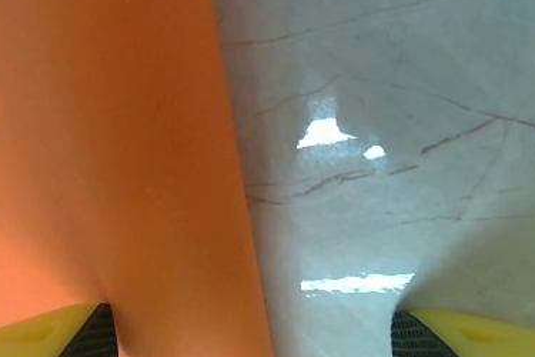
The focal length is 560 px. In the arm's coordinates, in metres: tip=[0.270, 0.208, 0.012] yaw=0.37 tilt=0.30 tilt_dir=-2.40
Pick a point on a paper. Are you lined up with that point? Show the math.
Paper: at (14, 60)
Spot straight below the gripper: (261, 322)
Gap right in the picture ≈ -0.035 m
Gap up in the picture ≈ 0.045 m
Picture right, in the arm's axes = (cos(yaw), sin(yaw)) = (cos(0.37), sin(0.37)) = (0.932, 0.362)
Picture up, in the arm's axes = (-sin(yaw), cos(yaw)) = (-0.362, 0.932)
Move = gap right × picture right + gap up × picture up = -0.035 × (0.932, 0.362) + 0.045 × (-0.362, 0.932) = (-0.049, 0.029) m
Goal = tip + move = (0.270, 0.208) + (-0.049, 0.029) = (0.221, 0.237) m
Length of the move = √((-0.049)² + 0.029²) = 0.057 m
Lined up (within 0.02 m)? 0.057 ≥ 0.02, so no
